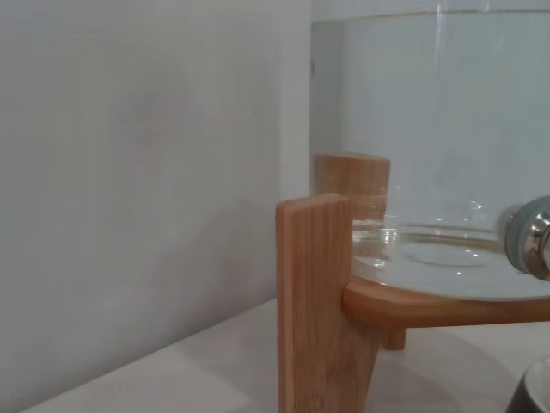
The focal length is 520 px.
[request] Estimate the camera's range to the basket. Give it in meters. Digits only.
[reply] No basket in view.
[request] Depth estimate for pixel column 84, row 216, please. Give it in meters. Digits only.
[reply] 0.330
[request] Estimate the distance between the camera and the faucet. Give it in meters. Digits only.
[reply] 0.205
